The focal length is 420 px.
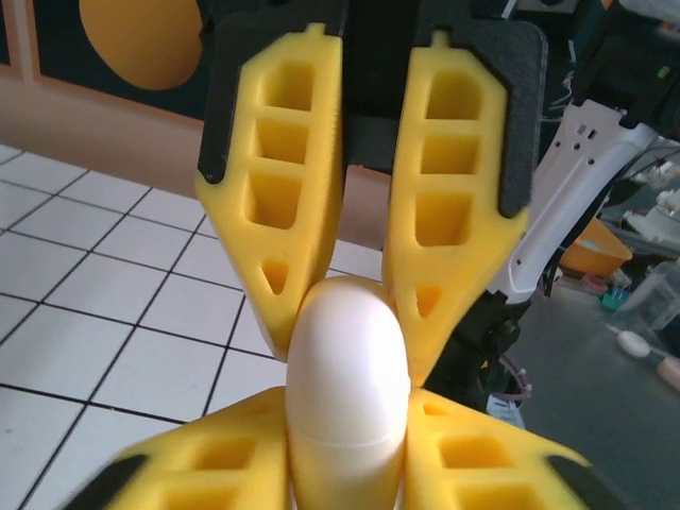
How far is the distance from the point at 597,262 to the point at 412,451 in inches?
37.97

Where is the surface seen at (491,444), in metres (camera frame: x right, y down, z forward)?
(0.025, 0.031, 0.068)

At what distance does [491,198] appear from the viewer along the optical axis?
0.079 meters

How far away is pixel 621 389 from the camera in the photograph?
614 millimetres

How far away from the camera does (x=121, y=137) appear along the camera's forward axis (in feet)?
2.302

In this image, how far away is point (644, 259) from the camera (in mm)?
1010

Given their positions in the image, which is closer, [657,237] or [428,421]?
[428,421]

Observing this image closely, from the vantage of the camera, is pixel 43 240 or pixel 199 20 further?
pixel 199 20

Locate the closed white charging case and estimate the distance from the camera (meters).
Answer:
[349, 361], 0.065 meters

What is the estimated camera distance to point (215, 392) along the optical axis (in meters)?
0.414

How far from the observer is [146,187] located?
26.65 inches

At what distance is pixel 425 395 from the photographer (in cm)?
8.2

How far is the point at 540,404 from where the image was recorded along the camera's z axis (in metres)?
0.538

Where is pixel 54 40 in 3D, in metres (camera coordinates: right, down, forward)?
(-0.426, -0.325, 0.625)

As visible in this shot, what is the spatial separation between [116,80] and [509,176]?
2.424 feet

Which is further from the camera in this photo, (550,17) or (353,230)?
(353,230)

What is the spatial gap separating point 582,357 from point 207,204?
723 mm

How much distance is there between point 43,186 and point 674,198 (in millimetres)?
1381
